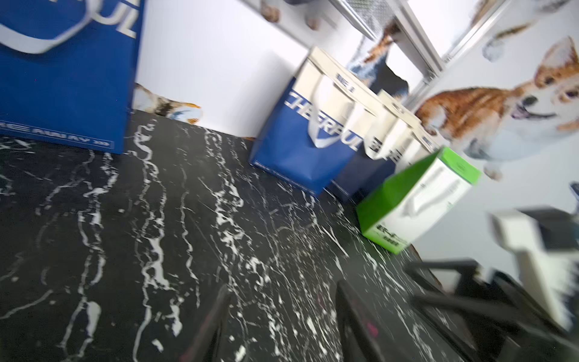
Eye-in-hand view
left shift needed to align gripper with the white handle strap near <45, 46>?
yes

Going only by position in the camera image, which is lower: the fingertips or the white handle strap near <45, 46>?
the fingertips

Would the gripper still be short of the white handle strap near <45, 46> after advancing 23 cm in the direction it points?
no

